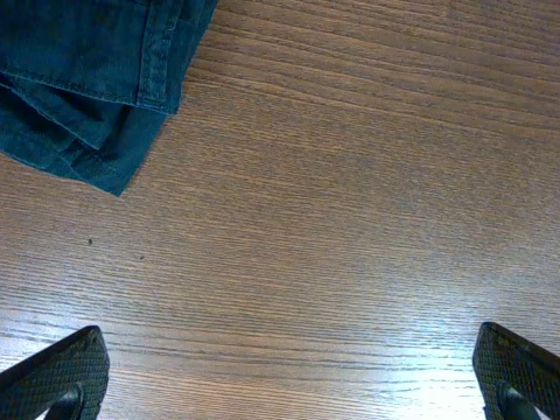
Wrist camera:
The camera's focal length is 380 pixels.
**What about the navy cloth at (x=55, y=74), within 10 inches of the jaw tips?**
Yes.

